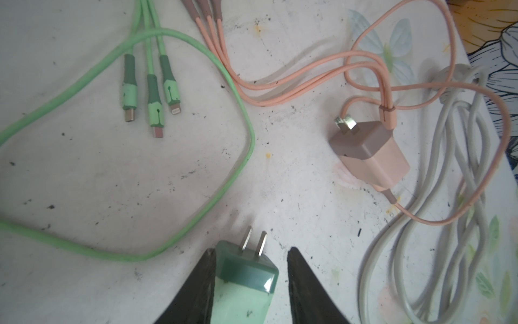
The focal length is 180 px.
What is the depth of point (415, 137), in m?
0.21
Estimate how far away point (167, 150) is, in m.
0.12
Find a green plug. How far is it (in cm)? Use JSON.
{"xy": [171, 92], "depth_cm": 12.4}
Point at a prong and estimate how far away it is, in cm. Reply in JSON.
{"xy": [249, 228], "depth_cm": 13.7}
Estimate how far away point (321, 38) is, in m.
0.18
